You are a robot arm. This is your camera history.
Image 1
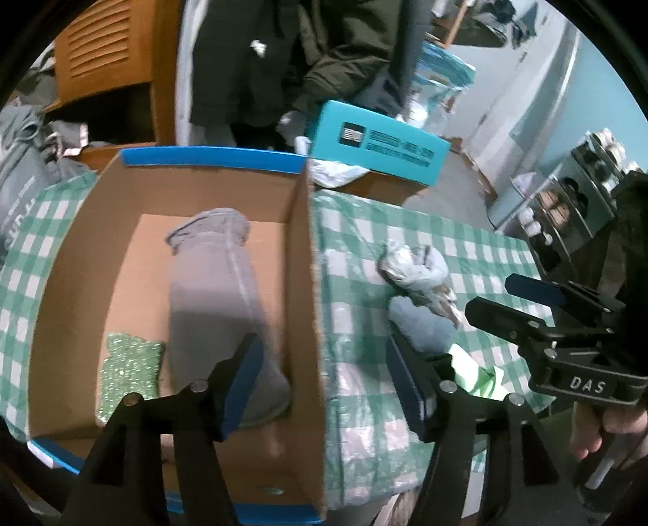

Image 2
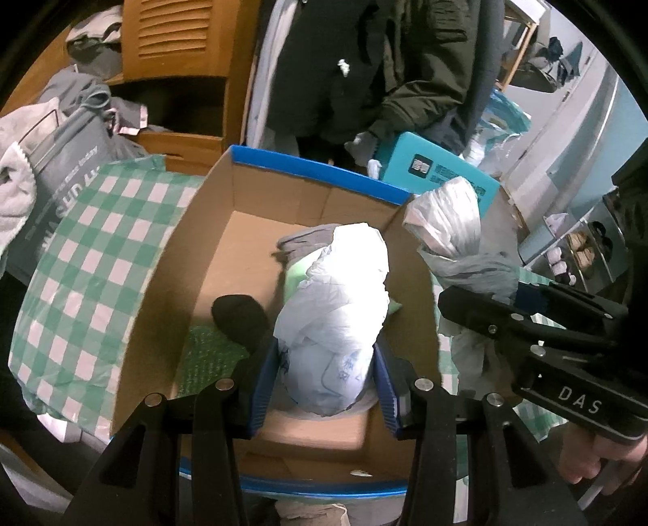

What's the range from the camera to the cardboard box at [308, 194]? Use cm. around 29.8 cm
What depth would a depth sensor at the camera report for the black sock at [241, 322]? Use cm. around 23.3 cm
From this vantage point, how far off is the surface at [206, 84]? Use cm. around 58.2 cm
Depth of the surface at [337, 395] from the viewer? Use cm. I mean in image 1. around 22.4 cm
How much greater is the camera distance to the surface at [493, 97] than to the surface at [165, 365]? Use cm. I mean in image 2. around 21.2 cm
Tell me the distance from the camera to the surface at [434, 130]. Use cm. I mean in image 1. around 52.4 cm
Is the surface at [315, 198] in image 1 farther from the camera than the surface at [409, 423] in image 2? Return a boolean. true
